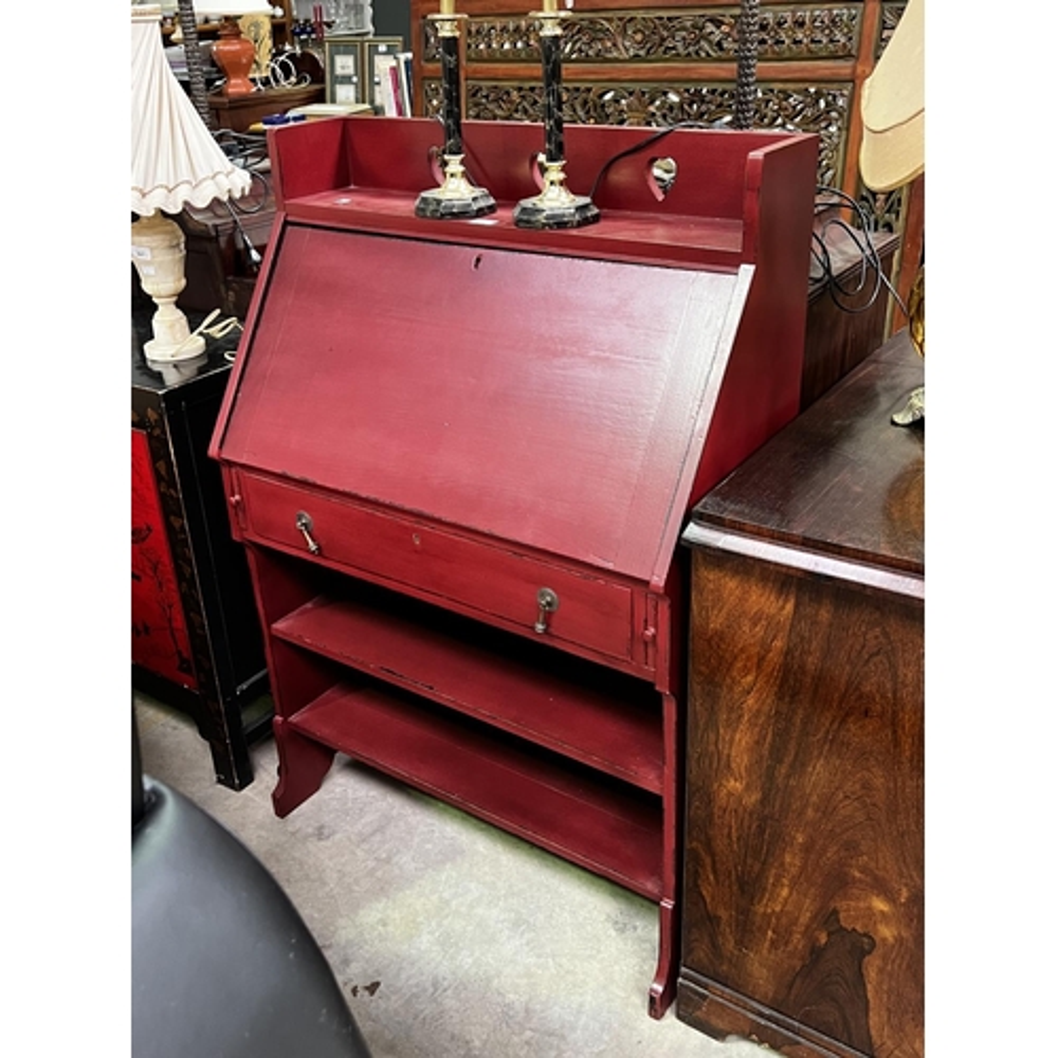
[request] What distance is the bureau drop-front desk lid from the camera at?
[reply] 221 cm or so.
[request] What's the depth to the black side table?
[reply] It's about 263 cm away.
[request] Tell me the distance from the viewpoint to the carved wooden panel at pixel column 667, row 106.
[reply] Approximately 326 cm.
